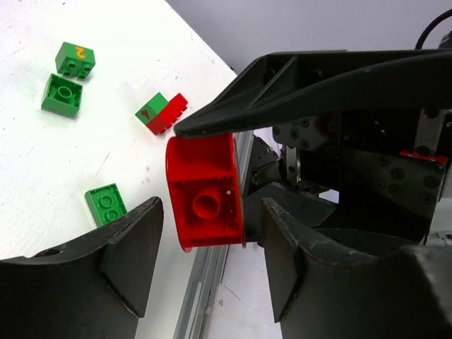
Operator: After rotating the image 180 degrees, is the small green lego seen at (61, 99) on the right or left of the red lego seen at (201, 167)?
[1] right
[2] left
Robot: [1] right
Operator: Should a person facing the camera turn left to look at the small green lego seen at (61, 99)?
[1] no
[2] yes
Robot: [1] no
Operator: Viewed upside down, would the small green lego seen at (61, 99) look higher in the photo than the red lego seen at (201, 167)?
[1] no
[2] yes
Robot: [1] no
